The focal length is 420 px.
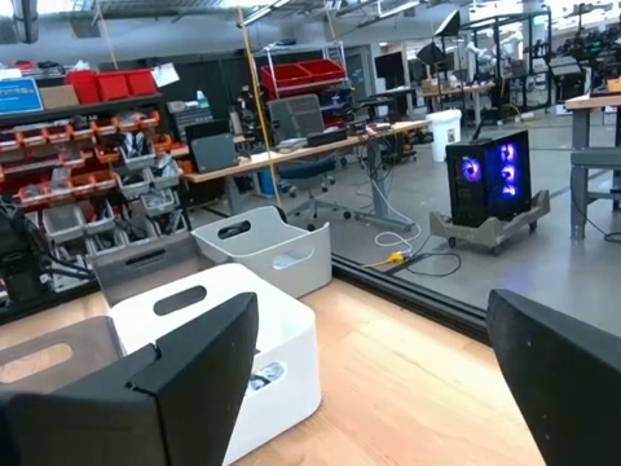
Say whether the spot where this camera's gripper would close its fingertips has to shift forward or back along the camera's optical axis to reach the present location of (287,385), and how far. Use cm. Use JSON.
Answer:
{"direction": "forward", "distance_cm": 21.1}

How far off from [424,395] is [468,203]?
235.7cm

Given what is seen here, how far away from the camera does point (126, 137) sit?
6.861ft

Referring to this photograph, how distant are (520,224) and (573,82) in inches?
93.63

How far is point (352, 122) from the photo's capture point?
3.143 meters

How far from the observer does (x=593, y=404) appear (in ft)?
0.216

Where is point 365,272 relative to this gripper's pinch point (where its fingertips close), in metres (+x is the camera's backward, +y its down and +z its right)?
(-0.452, 0.035, 0.059)

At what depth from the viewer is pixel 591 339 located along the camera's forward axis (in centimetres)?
7.2

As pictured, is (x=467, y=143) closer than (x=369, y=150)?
Yes

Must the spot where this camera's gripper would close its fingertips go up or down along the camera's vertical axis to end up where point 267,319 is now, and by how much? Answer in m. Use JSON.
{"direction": "down", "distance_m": 0.056}

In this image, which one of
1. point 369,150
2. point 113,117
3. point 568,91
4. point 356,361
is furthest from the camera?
point 568,91

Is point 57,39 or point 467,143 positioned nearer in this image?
point 467,143

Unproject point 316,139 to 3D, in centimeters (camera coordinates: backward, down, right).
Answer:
(-273.9, -61.4, 4.3)

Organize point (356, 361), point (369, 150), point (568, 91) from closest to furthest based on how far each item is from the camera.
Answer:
point (356, 361) < point (369, 150) < point (568, 91)

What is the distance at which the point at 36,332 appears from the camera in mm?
611

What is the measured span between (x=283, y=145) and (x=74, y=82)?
1.202 meters

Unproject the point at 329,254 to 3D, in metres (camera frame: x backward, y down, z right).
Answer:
(-0.562, 0.029, 0.026)

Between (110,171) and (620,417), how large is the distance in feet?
7.546

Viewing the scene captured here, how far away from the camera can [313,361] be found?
0.330 meters

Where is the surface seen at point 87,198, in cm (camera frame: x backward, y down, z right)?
(-204.7, -16.4, -106.7)

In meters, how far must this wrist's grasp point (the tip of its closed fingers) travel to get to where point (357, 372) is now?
0.303

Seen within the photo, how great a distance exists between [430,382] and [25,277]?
62.0cm

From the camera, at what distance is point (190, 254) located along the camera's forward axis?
2.102ft

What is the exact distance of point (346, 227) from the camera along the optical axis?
3.217 m

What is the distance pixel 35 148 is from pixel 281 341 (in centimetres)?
201.3

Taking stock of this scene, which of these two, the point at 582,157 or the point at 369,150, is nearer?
the point at 582,157

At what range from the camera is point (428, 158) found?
4388mm
